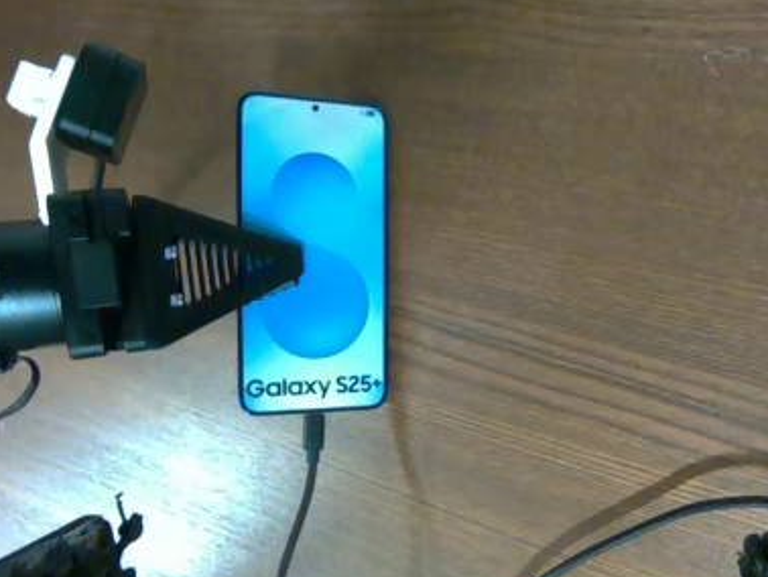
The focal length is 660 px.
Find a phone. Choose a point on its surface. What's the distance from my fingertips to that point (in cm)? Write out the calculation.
Where the fingertips would meet: at (439, 558), depth ≈ 9.5 cm
Phone: at (313, 143), depth ≈ 33.0 cm
Ahead = object depth - fingertip depth = 33.0 - 9.5 = 23.5 cm
Right of the fingertips ≈ -6.3 cm
Down from the fingertips ≈ -12.1 cm
Straight-line distance = √(ahead² + right² + down²) = √(23.5² + (-6.3)² + (-12.1)²) = 27.2 cm
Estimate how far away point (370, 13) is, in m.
0.354
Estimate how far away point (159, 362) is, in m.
0.425
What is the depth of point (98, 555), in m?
0.088
